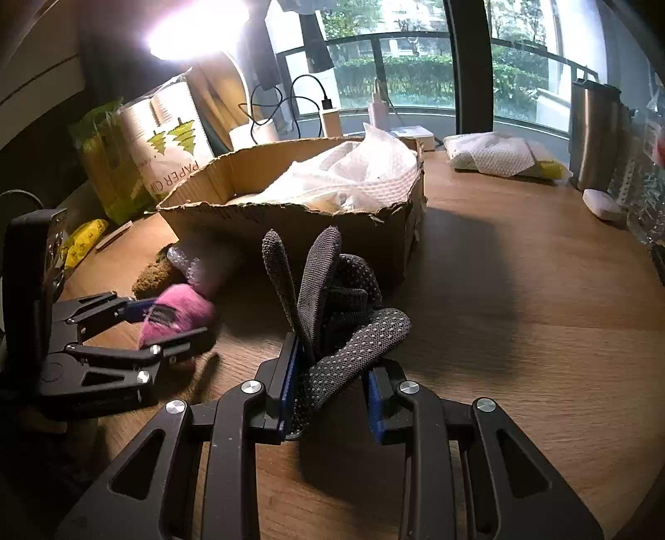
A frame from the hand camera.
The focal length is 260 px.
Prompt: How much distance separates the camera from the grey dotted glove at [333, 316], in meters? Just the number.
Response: 0.111

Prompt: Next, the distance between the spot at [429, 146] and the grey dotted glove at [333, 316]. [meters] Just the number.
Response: 0.360

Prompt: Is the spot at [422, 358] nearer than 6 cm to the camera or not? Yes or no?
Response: no

